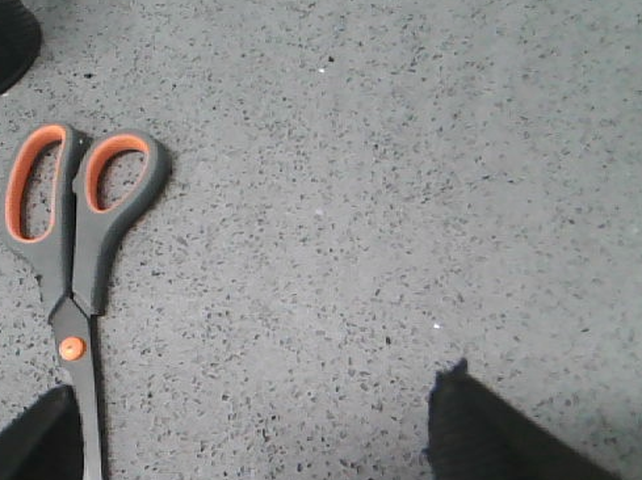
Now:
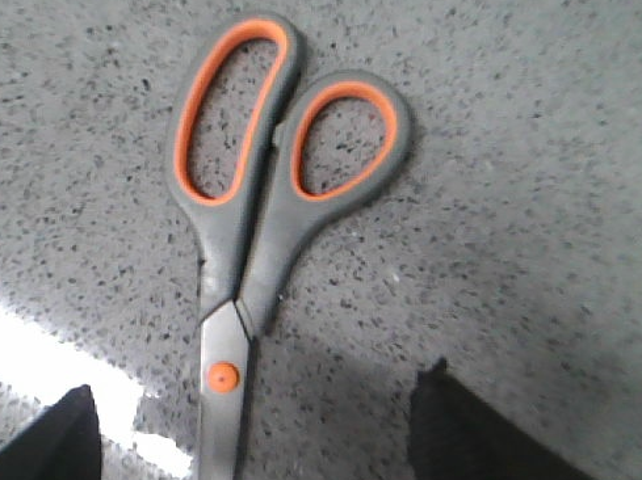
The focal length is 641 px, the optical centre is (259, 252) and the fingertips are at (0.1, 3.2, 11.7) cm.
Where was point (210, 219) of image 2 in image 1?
[39, 250]
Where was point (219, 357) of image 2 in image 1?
[67, 337]
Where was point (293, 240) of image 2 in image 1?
[99, 240]
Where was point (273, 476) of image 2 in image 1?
[133, 409]
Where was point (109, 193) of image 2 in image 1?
out of view
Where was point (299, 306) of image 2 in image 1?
[123, 287]
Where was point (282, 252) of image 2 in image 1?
[94, 250]
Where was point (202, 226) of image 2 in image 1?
[33, 255]
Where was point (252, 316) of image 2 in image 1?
[85, 301]
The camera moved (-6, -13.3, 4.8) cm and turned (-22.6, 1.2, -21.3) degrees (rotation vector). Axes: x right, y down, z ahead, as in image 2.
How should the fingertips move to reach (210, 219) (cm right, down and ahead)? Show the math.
Match in image 1: (39, 250)
Lens distortion: small
With the camera's turn undone = (39, 250) rotated by (22.6, -1.2, 21.3) degrees = (67, -109)
Parallax in y = -109 − 219 = -328 px
Pixels from centre = -109 − 252 = -361 px
Depth = (focal length × move down − pixels from centre × move ahead) ÷ parallax = (641 × (-13.3) − (-361) × 4.8) ÷ (-328) = (-8525.3 − (-1732.8)) ÷ (-328) = -6792.5 ÷ (-328) = 20.7 cm
Right of the camera = (x − centre x) × depth ÷ focal length = (210 − 259) × 20.7 ÷ 641 = -1.6 cm
Down from the camera = (y − centre y) × depth ÷ focal length = (219 − 252) × 20.7 ÷ 641 = -1.1 cm
From the fingertips = (right, down, depth) − fingertips = (-1.6, -1.1, 20.7) − (0.1, 3.2, 11.7) = (-1.7, -4.3, 9.0) cm
Between the fingers? no
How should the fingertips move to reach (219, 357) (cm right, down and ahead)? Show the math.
Match in image 1: (67, 337)
Lens distortion: small
With the camera's turn undone = (67, 337) rotated by (22.6, -1.2, 21.3) degrees = (73, 1)
Parallax in y = 1 − 357 = -356 px
Pixels from centre = 1 − 252 = -251 px
Depth = (focal length × move down − pixels from centre × move ahead) ÷ parallax = (641 × (-13.3) − (-251) × 4.8) ÷ (-356) = (-8525.3 − (-1204.8)) ÷ (-356) = -7320.5 ÷ (-356) = 20.6 cm
Right of the camera = (x − centre x) × depth ÷ focal length = (219 − 259) × 20.6 ÷ 641 = -1.3 cm
Down from the camera = (y − centre y) × depth ÷ focal length = (357 − 252) × 20.6 ÷ 641 = 3.4 cm
From the fingertips = (right, down, depth) − fingertips = (-1.3, 3.4, 20.6) − (0.1, 3.2, 11.7) = (-1.4, 0.2, 8.9) cm
Between the fingers? no
